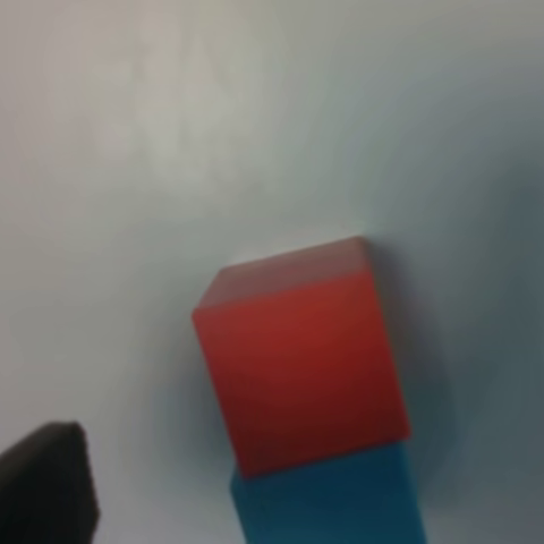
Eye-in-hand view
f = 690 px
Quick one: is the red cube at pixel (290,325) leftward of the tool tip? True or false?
True
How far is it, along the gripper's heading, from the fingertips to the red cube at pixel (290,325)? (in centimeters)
4.5 cm
